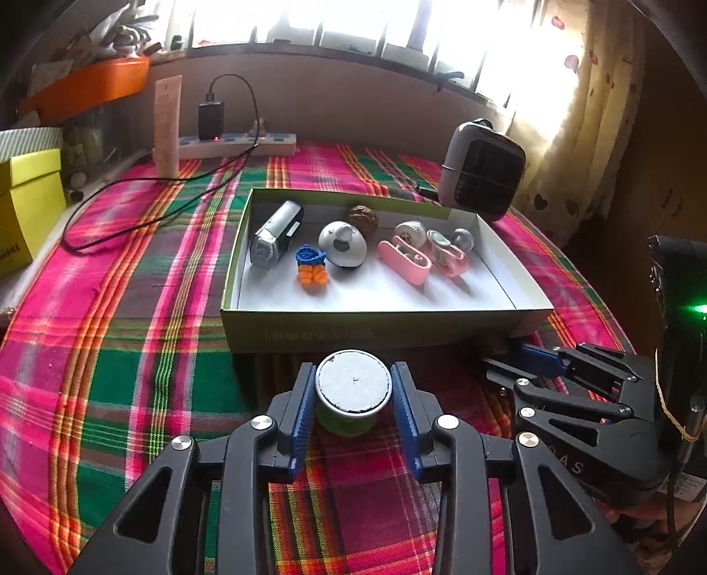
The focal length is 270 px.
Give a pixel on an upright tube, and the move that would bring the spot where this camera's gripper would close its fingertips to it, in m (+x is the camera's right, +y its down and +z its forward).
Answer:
[168, 124], offset (-0.232, -0.256, 0.099)

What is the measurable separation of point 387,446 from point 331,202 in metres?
0.204

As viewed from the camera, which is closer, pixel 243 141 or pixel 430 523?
pixel 430 523

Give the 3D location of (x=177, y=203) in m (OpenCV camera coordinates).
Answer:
(-0.193, -0.107, 0.241)

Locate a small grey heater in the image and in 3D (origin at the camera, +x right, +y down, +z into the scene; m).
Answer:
(482, 177), at (0.171, -0.163, 0.306)

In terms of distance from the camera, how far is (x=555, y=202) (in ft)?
2.096

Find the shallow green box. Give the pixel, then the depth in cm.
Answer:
[376,330], 14.7 cm

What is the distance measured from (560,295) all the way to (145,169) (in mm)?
635

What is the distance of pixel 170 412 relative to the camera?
4.33 inches

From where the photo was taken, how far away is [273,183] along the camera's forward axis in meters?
0.302

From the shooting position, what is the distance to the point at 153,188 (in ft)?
0.850

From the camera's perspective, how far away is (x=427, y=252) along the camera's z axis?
24.9 cm

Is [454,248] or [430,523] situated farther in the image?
[454,248]

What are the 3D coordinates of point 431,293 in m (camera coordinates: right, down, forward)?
(0.063, -0.005, 0.214)

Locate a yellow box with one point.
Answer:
(27, 208)

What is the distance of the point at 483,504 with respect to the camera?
4.4 centimetres

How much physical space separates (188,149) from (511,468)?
512 millimetres

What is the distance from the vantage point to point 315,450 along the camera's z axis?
0.384ft

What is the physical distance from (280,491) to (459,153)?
1.240 ft

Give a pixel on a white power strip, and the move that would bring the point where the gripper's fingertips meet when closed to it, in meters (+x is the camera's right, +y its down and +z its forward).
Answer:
(239,144), offset (-0.181, -0.282, 0.223)

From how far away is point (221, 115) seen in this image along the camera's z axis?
343mm

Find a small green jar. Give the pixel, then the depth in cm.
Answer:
[354, 389], 11.0 cm

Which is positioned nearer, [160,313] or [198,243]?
[160,313]
